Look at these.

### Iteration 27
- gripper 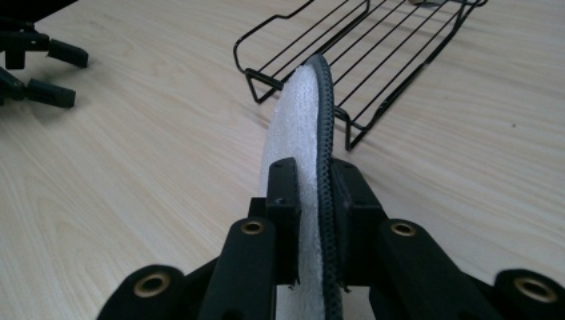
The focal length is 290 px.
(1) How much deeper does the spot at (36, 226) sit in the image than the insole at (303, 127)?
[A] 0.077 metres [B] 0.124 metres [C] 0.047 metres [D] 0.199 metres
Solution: B
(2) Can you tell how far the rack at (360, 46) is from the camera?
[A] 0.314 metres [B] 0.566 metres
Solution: A
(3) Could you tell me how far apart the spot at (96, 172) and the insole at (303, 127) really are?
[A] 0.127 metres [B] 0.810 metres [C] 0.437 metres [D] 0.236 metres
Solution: D

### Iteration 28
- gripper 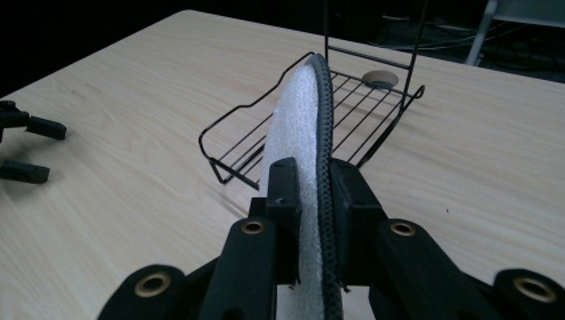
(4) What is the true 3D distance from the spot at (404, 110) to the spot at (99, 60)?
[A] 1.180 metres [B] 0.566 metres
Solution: B

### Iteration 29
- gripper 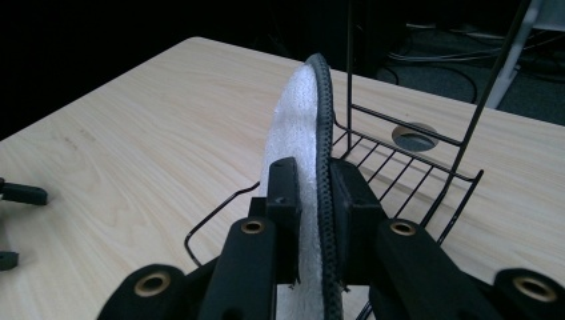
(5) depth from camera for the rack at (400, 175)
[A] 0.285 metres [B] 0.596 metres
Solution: A
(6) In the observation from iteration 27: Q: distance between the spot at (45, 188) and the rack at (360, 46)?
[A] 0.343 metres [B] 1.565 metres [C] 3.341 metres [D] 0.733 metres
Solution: A

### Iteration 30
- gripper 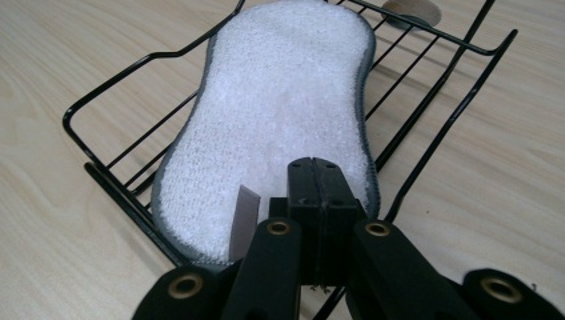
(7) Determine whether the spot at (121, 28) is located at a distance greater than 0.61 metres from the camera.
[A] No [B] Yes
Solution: A
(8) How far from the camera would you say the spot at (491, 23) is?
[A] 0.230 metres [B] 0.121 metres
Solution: A
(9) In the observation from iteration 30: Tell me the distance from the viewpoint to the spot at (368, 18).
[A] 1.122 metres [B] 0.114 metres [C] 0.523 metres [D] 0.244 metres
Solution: D

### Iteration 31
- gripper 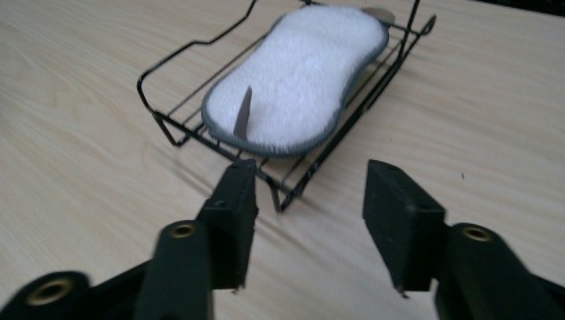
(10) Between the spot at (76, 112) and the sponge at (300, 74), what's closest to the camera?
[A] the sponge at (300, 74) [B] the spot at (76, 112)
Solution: A
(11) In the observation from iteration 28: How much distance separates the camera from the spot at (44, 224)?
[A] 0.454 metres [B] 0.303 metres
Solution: B
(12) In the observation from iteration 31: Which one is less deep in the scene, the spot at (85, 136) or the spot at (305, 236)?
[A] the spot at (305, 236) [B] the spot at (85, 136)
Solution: A
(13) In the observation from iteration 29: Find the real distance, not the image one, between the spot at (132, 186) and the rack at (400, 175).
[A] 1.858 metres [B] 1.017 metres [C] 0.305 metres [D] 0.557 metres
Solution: C
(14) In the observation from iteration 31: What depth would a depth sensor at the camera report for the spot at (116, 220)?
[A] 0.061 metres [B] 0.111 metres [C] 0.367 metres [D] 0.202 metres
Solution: D
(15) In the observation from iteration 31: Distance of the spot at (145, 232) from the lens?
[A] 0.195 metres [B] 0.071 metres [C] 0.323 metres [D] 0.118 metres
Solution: A
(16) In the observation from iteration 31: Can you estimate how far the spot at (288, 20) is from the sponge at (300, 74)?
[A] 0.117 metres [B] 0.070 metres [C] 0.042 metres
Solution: B
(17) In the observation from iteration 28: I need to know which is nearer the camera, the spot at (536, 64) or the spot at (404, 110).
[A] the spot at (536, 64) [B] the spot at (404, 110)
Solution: B
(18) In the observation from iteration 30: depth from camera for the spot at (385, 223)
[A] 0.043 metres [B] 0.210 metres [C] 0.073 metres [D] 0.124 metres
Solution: C
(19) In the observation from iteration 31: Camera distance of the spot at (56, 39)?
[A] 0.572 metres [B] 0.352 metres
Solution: B
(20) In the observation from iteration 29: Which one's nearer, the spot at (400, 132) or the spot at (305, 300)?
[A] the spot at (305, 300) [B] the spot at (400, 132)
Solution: A
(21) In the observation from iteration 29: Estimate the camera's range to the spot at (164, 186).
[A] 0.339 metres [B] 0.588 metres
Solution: A
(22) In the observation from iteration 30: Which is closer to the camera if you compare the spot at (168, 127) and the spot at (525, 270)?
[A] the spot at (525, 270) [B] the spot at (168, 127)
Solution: A
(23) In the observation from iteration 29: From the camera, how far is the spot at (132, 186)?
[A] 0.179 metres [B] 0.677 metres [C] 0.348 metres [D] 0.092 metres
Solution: C
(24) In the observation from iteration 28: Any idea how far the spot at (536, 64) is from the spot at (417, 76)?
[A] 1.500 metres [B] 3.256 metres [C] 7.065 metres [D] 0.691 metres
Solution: A
